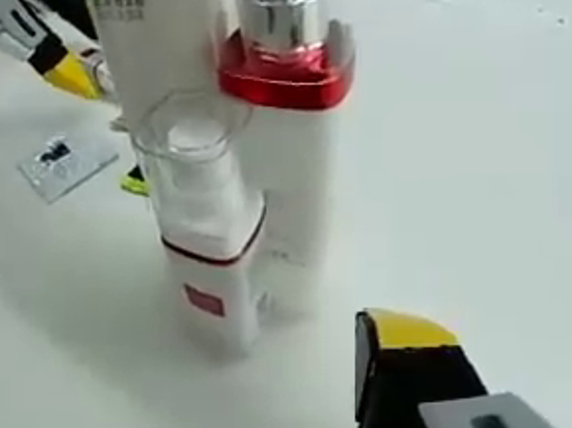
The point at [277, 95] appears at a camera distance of 10.8cm.
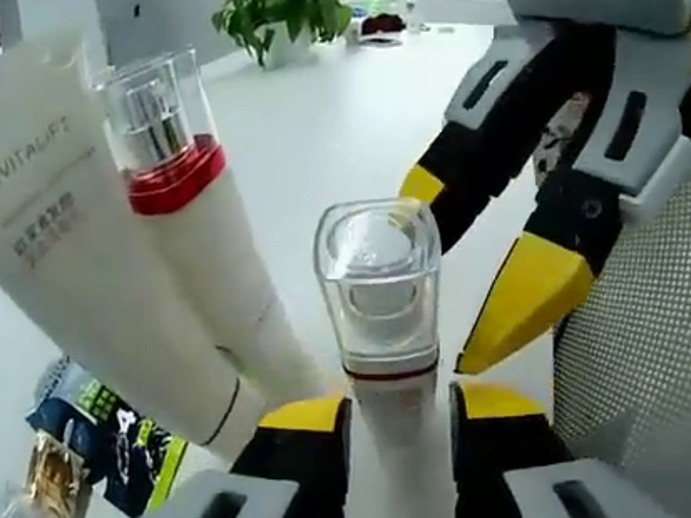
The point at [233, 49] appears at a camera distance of 229.4cm.
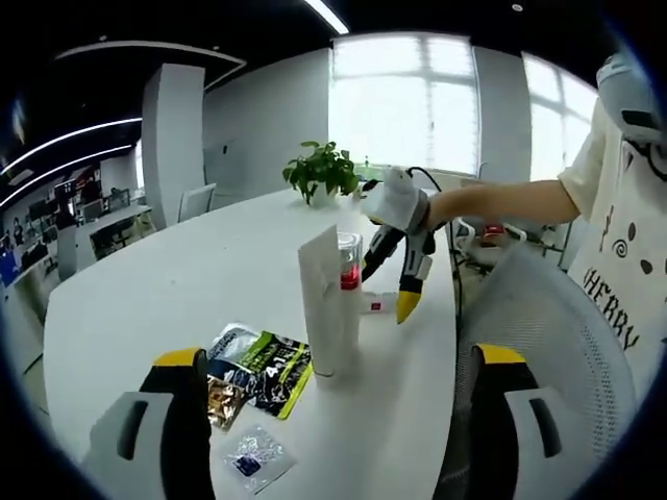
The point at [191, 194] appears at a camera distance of 99.6cm.
